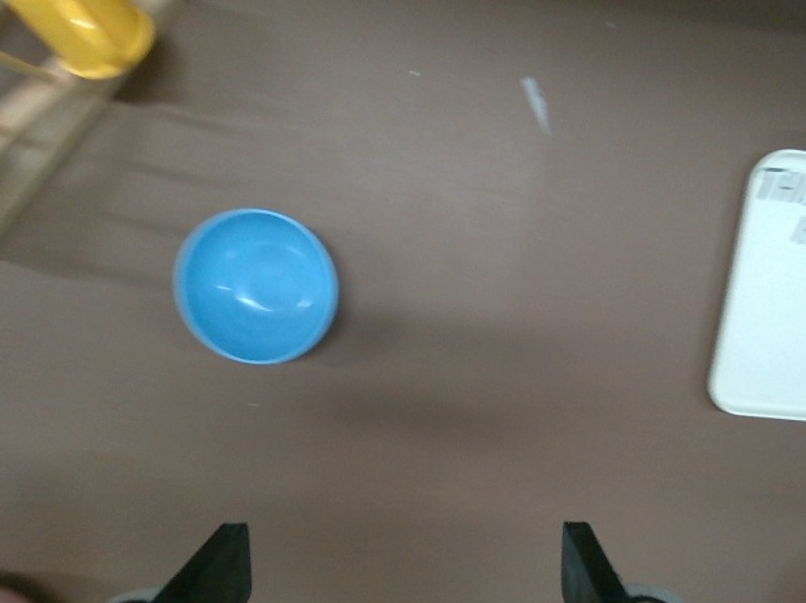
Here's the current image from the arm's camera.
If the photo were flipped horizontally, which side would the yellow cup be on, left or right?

right

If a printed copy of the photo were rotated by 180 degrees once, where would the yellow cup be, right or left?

right

